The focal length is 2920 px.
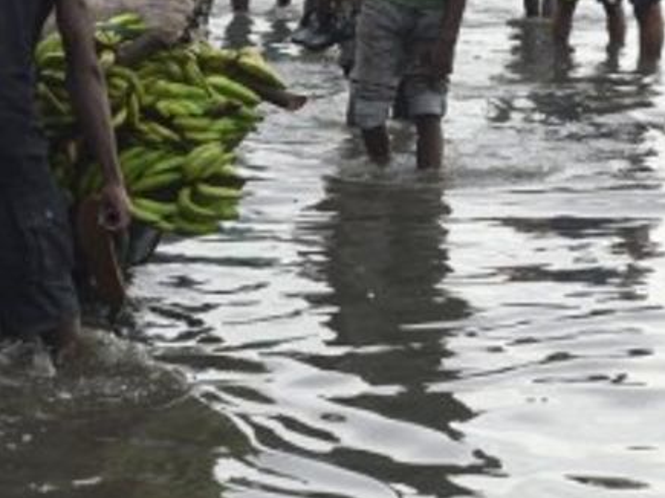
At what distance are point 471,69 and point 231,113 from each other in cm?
759

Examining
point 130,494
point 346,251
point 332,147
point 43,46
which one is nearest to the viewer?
point 130,494

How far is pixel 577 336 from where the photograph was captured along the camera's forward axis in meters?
8.70

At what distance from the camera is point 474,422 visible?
7.61m

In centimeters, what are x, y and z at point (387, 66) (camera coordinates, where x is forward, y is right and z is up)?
(1124, 21, 70)

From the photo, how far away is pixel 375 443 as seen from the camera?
739 cm

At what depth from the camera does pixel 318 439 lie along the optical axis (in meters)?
7.42

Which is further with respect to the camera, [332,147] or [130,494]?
[332,147]

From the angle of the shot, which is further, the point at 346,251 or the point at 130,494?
the point at 346,251

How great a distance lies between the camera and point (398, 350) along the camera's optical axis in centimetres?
853

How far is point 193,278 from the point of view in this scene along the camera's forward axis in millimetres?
9597

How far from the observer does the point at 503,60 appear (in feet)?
54.8

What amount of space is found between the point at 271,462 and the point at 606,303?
7.69ft

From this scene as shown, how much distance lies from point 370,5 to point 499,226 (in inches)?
42.2

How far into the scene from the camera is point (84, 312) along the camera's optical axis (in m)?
8.52

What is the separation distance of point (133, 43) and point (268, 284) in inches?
52.1

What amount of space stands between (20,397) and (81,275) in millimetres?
733

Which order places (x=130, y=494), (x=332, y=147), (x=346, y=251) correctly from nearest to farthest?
1. (x=130, y=494)
2. (x=346, y=251)
3. (x=332, y=147)

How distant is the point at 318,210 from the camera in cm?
1106

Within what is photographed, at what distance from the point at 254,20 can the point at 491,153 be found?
19.2 feet

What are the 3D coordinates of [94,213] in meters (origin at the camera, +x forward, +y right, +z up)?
(8.03, -0.65, 0.10)

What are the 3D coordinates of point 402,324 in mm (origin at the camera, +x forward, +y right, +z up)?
(8919, 214, -230)
